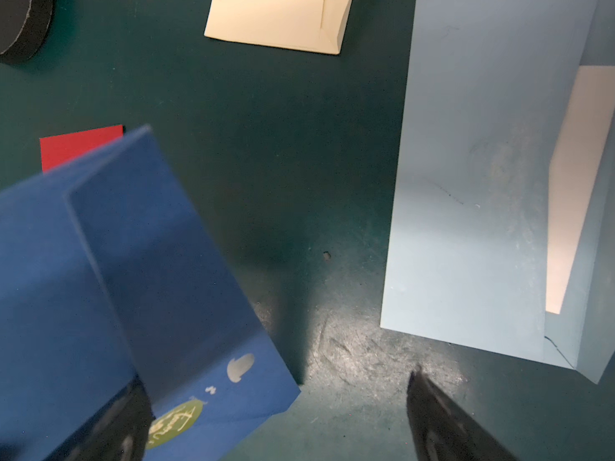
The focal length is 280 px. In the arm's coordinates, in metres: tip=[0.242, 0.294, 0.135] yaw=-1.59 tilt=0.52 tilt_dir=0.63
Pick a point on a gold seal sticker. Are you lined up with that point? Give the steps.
Gold seal sticker: pixel (175, 422)
Where the gripper would land: (328, 299)
Error right in the image ≈ -0.049 m
Error up in the image ≈ -0.026 m
Image right, in the arm's axes = (cos(yaw), sin(yaw)) = (cos(-1.59), sin(-1.59)) = (-0.019, -1.000)
Image up, in the arm's axes = (-sin(yaw), cos(yaw)) = (1.000, -0.019)
Move = error right * image right + error up * image up = -0.049 * (-0.019, -1.000) + (-0.026) * (1.000, -0.019) = (-0.025, 0.049) m
Target = tip + move = (0.242, 0.294) + (-0.025, 0.049) = (0.217, 0.343) m
Distance to move = sqrt((-0.025)^2 + 0.049^2) = 0.055 m
Lined up (within 0.02 m)? 0.055 >= 0.02, so no
